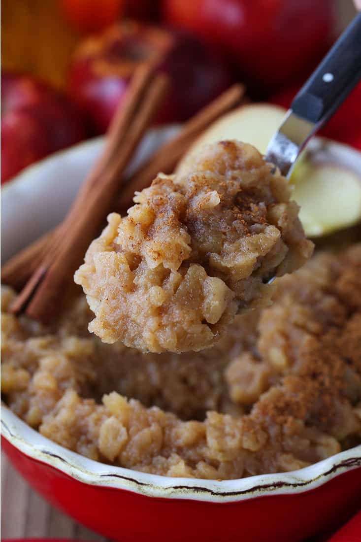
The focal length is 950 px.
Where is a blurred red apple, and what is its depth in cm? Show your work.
Location: (133, 50)
Opposite edges: (70, 70), (227, 71)
Span in the image = √((227 - 70)² + (71 - 70)²) = 157 px
True span ≈ 6.2 cm
Distance = focal length · true span / span in the image = 950 · 6.2 / 157 = 37.5 cm
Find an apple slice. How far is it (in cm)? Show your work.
Location: (240, 129)
Opposite edges: (177, 168), (285, 110)
Span in the image = √((285 - 177)² + (168 - 110)²) = 123 px
True span ≈ 4.2 cm
Distance = focal length · true span / span in the image = 950 · 4.2 / 123 = 32.4 cm
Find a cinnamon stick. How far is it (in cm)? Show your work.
Location: (93, 198)
Opposite edges: (32, 318), (156, 77)
Span in the image = √((156 - 32)² + (318 - 77)²) = 271 px
True span ≈ 8.8 cm
Distance = focal length · true span / span in the image = 950 · 8.8 / 271 = 30.8 cm
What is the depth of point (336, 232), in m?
0.315
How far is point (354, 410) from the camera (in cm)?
26.5
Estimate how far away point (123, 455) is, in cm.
25.3
